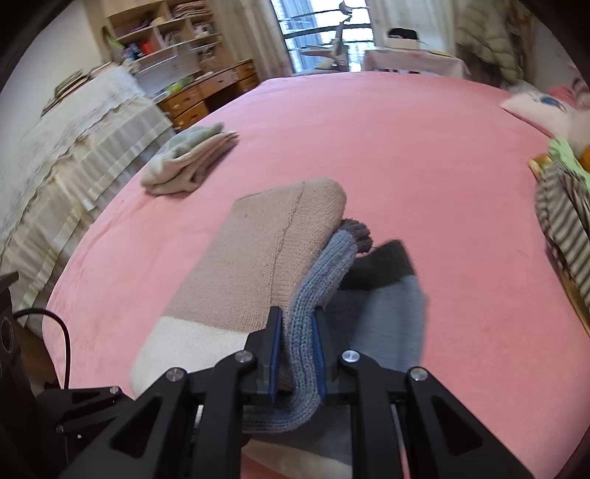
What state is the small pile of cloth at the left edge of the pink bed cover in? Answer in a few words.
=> Folded up
For this image, is the camera closer to the sweater at (266, 251) or not, when compared with pixel (410, 143)?
=> yes
Camera distance of pixel (381, 91)?
=> about 61.8 cm
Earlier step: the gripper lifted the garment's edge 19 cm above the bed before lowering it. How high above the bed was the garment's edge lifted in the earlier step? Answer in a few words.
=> 19 cm
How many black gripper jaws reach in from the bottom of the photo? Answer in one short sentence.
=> There are two black gripper jaws.
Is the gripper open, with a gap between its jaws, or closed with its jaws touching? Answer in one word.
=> Open
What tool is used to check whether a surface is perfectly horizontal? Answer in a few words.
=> A spirit level
